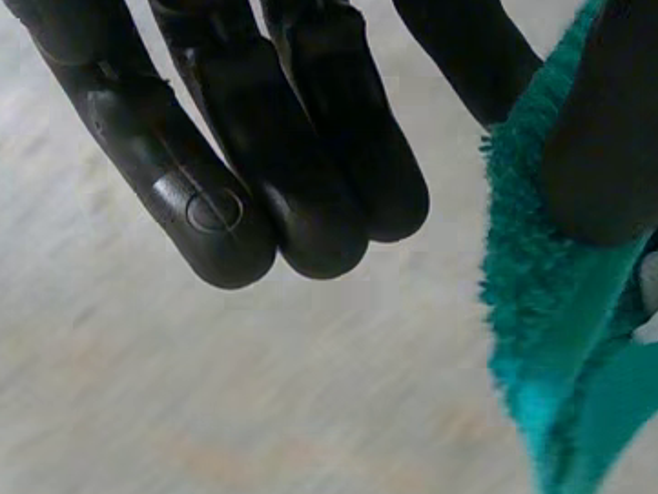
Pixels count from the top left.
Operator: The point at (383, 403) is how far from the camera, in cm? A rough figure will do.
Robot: 51 centimetres
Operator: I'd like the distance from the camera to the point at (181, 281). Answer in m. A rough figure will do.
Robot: 0.53 metres
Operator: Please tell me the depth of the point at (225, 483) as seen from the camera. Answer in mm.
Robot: 517 millimetres
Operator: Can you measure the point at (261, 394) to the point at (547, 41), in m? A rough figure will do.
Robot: 0.34 metres
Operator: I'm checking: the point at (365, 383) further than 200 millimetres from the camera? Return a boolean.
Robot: true
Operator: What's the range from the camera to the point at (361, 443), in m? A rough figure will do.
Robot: 0.51 metres
